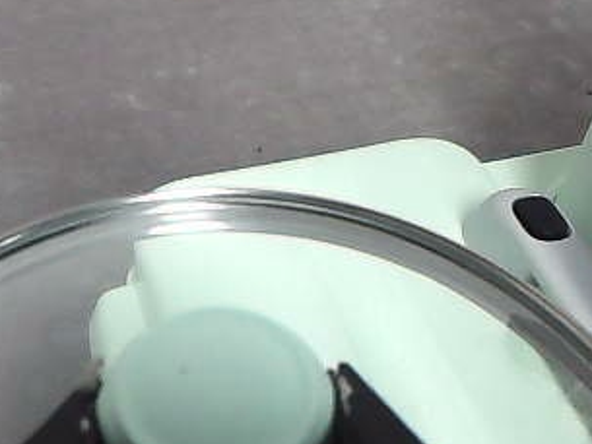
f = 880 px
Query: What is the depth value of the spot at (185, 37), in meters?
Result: 0.583 m
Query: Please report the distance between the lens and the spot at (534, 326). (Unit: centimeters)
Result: 17.9 cm
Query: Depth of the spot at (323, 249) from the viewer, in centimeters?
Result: 19.0 cm
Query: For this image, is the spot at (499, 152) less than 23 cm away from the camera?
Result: No
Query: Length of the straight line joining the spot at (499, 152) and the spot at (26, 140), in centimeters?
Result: 28.4 cm
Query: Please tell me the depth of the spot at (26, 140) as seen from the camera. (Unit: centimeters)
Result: 50.7 cm
